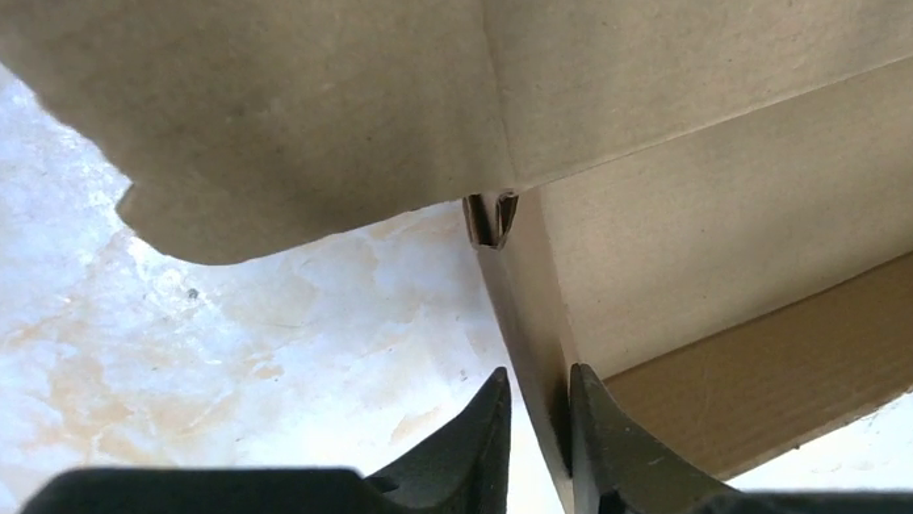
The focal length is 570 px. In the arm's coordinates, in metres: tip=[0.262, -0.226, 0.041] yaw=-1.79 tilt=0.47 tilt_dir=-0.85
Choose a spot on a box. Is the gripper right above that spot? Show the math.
Box: at (775, 239)
Spot straight below the gripper: (515, 325)
Error right in the image ≈ 0.087 m
Error up in the image ≈ 0.019 m
Image right, in the arm's axes = (cos(yaw), sin(yaw)) = (cos(-1.79), sin(-1.79)) = (-0.217, -0.976)
Image up, in the arm's axes = (-sin(yaw), cos(yaw)) = (0.976, -0.217)
Move = error right × image right + error up × image up = 0.087 × (-0.217, -0.976) + 0.019 × (0.976, -0.217) = (0.000, -0.089) m
Goal = tip + move = (0.262, -0.226) + (0.000, -0.089) = (0.262, -0.315) m
Distance to move = √(0.000² + (-0.089)²) = 0.089 m
Lined up (within 0.02 m)? 0.089 ≥ 0.02, so no
